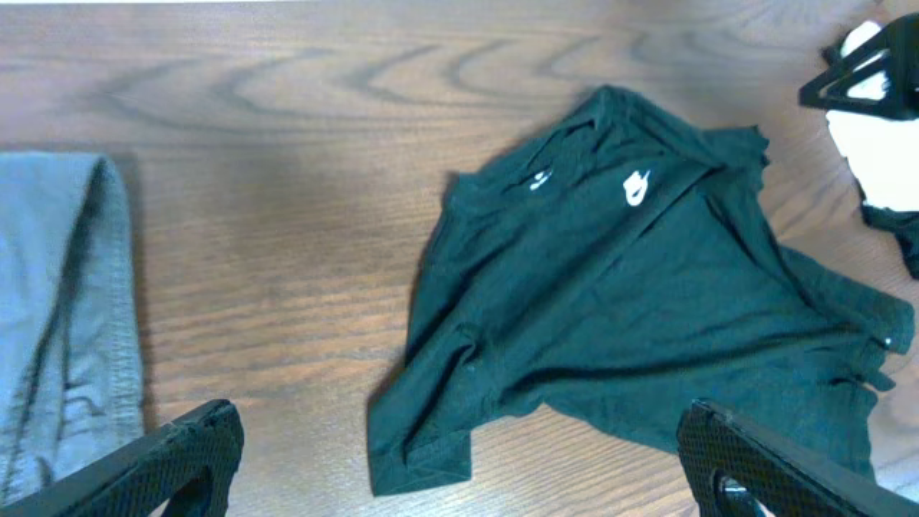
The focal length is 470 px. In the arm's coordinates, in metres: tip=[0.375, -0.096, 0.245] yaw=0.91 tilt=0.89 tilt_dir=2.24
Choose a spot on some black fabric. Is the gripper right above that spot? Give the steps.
Black fabric: pixel (608, 308)
Spot straight below the gripper: (355, 445)
Offset right in the image: about 0.205 m
Offset up in the image: about 0.115 m
Image right, in the arm's axes = (cos(yaw), sin(yaw)) = (cos(0.91), sin(0.91)) = (0.614, 0.790)
Image up, in the arm's axes = (-sin(yaw), cos(yaw)) = (-0.790, 0.614)
Move = offset right * image right + offset up * image up = 0.205 * (0.614, 0.790) + 0.115 * (-0.790, 0.614) = (0.035, 0.233) m
New position = tip + move = (0.375, -0.096) + (0.035, 0.233) = (0.410, 0.137) m
Distance to move = sqrt(0.035^2 + 0.233^2) = 0.236 m
Lined up (within 0.02 m)? 0.236 >= 0.02, so no
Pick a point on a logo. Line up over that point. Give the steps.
Logo: pixel (636, 184)
Spot straight below the gripper: (355, 445)
Offset right in the image: about 0.250 m
Offset up in the image: about 0.246 m
Image right, in the arm's axes = (cos(yaw), sin(yaw)) = (cos(0.91), sin(0.91)) = (0.614, 0.790)
Image up, in the arm's axes = (-sin(yaw), cos(yaw)) = (-0.790, 0.614)
Move = offset right * image right + offset up * image up = 0.250 * (0.614, 0.790) + 0.246 * (-0.790, 0.614) = (-0.041, 0.349) m
New position = tip + move = (0.375, -0.096) + (-0.041, 0.349) = (0.334, 0.253) m
Distance to move = sqrt((-0.041)^2 + 0.349^2) = 0.351 m
Lined up already (within 0.02 m)? 0.351 >= 0.02, so no
